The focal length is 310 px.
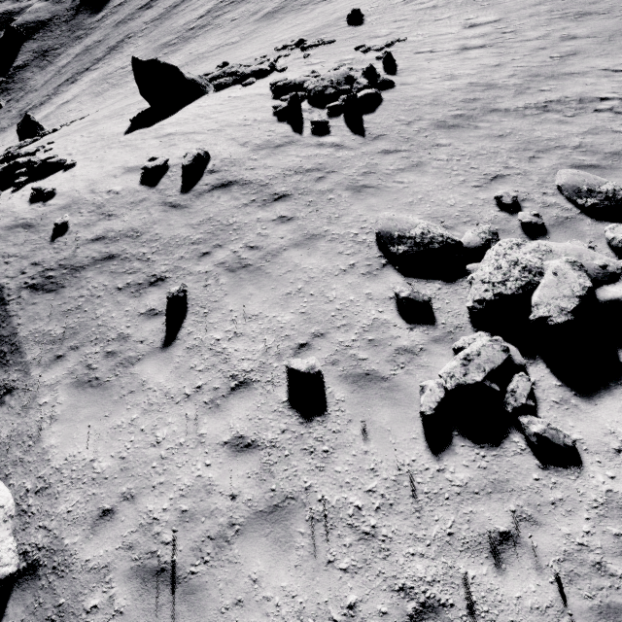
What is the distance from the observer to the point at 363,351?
19.5ft

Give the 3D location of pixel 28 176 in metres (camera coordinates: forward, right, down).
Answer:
(13.84, -12.57, -5.99)

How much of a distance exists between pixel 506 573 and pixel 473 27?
21.6m

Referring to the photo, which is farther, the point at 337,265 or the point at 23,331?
the point at 23,331

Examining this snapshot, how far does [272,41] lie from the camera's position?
1047 inches

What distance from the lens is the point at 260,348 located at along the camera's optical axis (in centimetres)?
634

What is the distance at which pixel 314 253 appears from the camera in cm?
766

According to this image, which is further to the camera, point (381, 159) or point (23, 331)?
point (381, 159)

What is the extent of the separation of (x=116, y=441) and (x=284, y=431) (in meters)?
3.18

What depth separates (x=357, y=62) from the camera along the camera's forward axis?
15695 mm

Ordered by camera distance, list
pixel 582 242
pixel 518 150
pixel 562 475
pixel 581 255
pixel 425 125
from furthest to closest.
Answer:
pixel 425 125 > pixel 518 150 > pixel 582 242 > pixel 581 255 > pixel 562 475

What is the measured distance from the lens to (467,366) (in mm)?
5160

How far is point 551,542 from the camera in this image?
4.01 meters

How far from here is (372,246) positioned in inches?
296

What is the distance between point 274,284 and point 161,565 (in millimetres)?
5303

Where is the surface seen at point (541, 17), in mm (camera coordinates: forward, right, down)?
(14352, 10652, -13522)

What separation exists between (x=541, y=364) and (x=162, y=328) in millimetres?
7673

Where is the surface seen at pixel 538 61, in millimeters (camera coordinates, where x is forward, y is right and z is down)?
(12047, 8828, -9656)

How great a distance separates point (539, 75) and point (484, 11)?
29.6ft

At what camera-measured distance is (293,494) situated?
15.6ft

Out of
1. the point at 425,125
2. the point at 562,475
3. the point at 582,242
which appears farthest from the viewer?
the point at 425,125

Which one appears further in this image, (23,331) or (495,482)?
(23,331)

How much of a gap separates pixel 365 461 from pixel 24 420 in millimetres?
7091
